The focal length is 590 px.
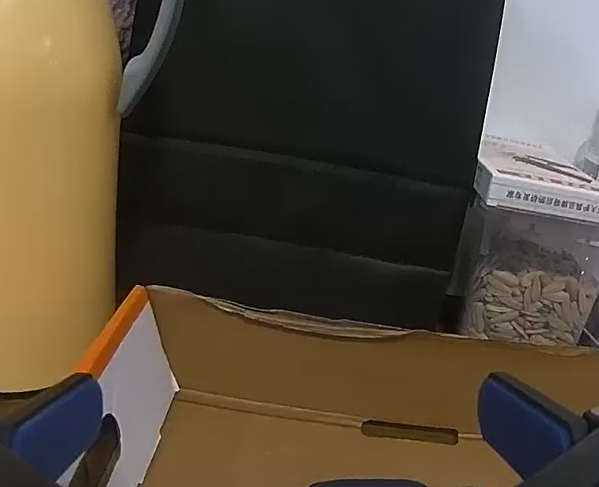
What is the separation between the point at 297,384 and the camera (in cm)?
32.9

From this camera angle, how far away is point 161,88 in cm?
40.0

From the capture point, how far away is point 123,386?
26.3 cm

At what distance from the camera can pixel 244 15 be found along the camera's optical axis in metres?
0.382

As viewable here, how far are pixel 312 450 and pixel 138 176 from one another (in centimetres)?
22.9

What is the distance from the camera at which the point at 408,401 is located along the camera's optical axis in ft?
1.081

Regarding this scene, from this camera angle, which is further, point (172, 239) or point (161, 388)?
point (172, 239)

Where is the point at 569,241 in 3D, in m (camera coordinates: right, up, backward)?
(0.193, 0.000, -0.392)

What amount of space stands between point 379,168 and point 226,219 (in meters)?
0.115

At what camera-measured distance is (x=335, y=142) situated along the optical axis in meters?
0.402

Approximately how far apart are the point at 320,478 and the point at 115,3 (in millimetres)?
347

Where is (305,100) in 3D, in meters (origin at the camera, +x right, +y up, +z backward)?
(0.004, 0.098, -0.396)

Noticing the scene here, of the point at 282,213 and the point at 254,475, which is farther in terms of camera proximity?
the point at 282,213

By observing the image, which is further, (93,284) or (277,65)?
(277,65)

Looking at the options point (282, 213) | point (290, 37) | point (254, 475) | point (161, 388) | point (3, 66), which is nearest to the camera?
point (3, 66)

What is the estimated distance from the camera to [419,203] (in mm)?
405

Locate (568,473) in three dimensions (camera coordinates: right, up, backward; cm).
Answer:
(4.0, -3.4, -7.6)

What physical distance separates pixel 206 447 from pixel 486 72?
291mm

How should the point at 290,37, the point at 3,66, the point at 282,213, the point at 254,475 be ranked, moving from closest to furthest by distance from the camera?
the point at 3,66 < the point at 254,475 < the point at 290,37 < the point at 282,213

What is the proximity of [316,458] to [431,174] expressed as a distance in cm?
20.5

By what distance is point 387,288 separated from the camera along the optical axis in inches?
16.81

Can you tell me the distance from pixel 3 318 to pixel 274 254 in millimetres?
200

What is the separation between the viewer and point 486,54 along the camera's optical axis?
14.38 inches
